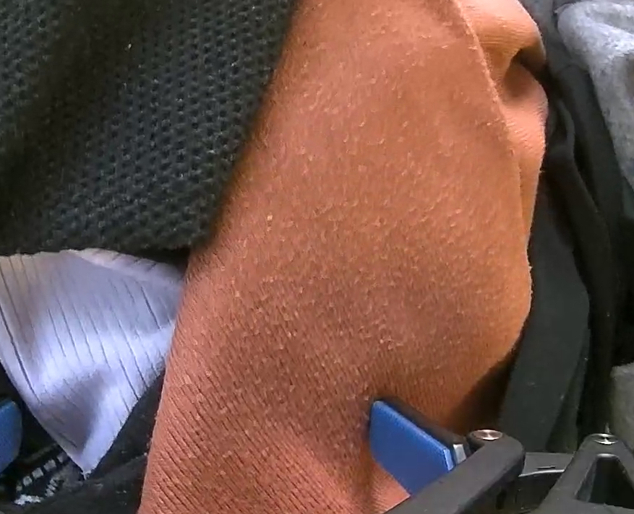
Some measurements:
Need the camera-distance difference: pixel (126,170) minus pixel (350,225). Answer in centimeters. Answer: Depth difference is -2.5 cm.
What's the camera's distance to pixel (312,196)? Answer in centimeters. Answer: Pixel (312,196) sits about 13.8 cm away.
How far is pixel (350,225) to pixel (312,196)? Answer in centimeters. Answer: Straight line: 1.3 cm.
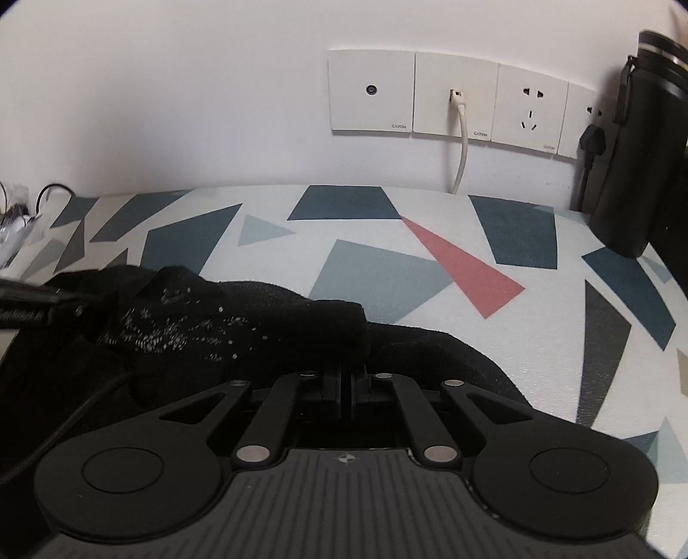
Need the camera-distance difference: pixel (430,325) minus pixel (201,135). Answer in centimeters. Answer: Depth difference is -11.6 cm.
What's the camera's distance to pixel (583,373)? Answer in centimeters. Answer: Pixel (583,373) sits about 16.2 cm away.
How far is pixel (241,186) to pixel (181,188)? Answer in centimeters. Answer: Straight line: 9.6 cm.
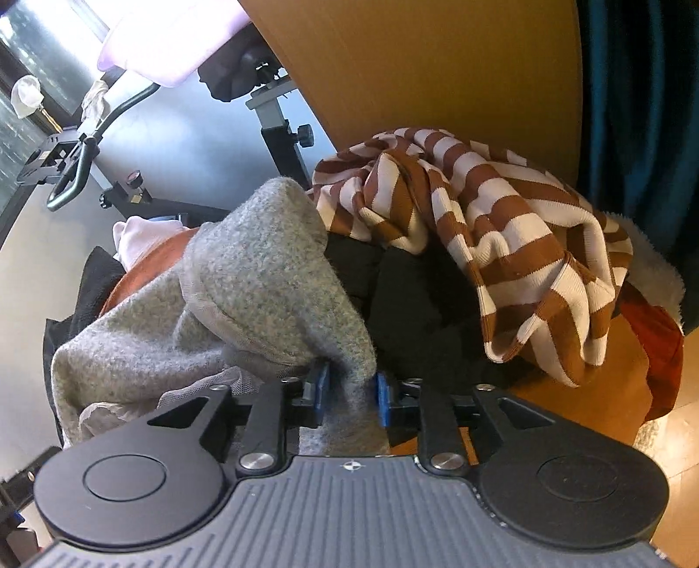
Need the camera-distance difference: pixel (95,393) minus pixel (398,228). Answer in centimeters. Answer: Depth difference is -9.6 cm.
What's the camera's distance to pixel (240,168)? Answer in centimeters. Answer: Pixel (240,168) sits about 109.2 cm away.
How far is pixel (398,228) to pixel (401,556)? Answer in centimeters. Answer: Straight line: 20.8 cm.
